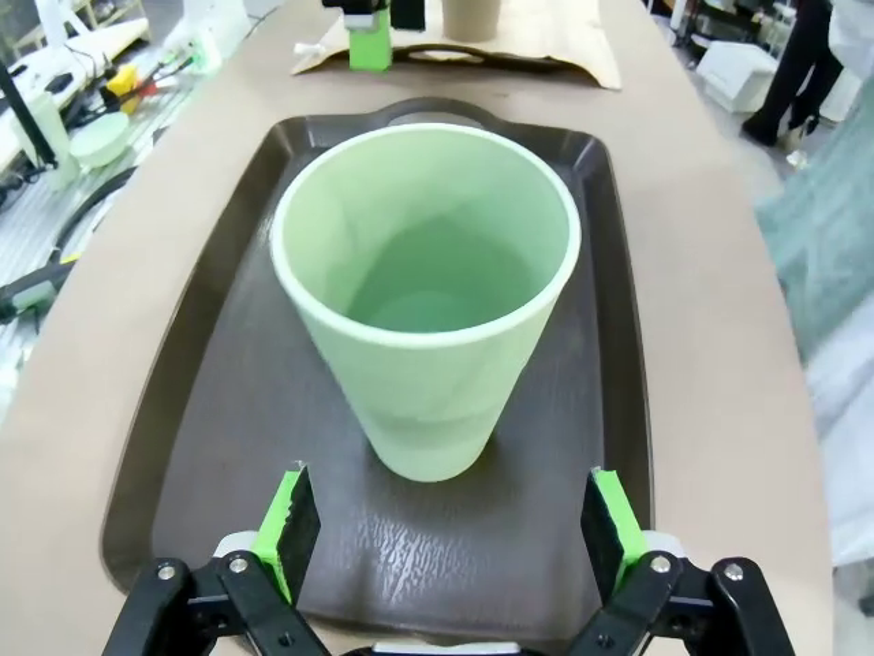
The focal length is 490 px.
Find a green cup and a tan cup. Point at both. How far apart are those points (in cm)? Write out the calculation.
Green cup: at (426, 238), depth: about 19.6 cm
Tan cup: at (469, 19), depth: about 48.5 cm
Difference across the image: about 33.3 cm
Depth difference = 48.5 - 19.6 = 28.9 cm
Total distance = sqrt(difference across the image^2 + depth difference^2) = sqrt(33.3^2 + 28.9^2) = 44.1 cm
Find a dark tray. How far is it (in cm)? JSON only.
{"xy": [474, 554], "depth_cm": 23.7}
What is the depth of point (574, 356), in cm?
29.7
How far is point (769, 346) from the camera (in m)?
0.306
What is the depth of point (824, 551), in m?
0.228
